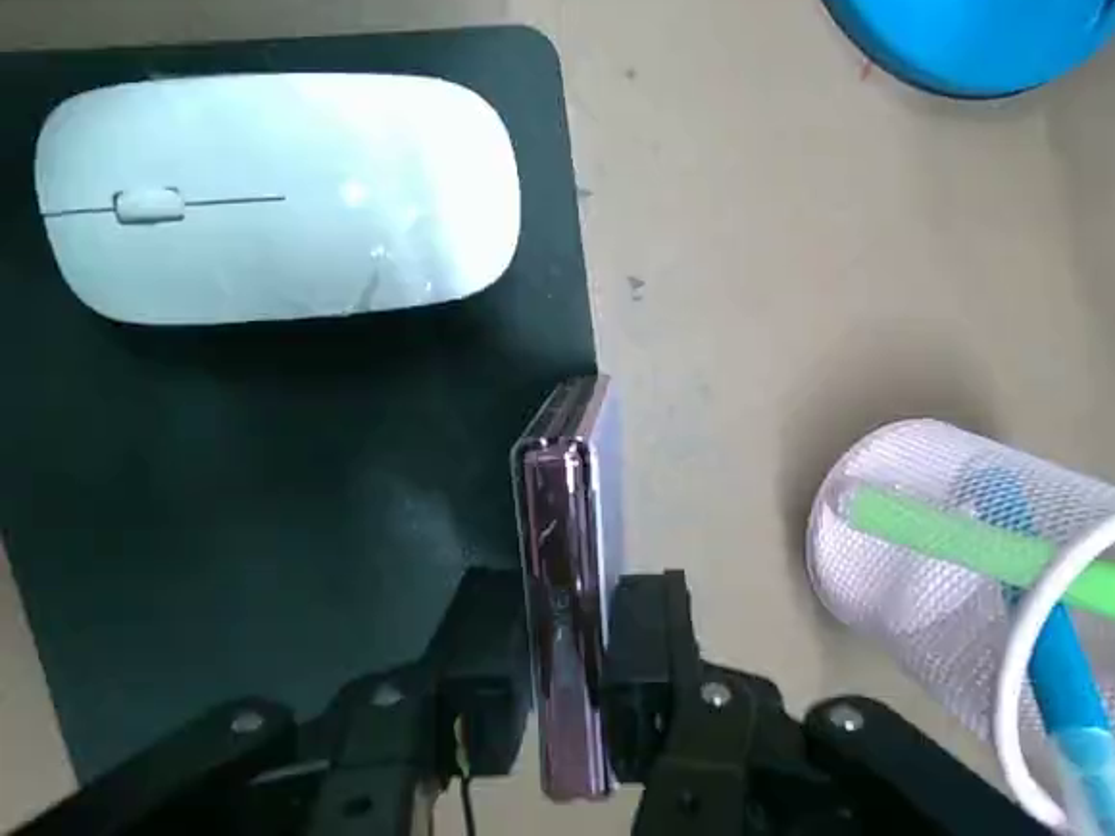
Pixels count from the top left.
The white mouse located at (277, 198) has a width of 5.6 cm.
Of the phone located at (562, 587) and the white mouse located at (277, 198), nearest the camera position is the phone.
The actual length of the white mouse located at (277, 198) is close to 11.0 cm.
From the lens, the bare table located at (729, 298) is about 23.6 cm away.
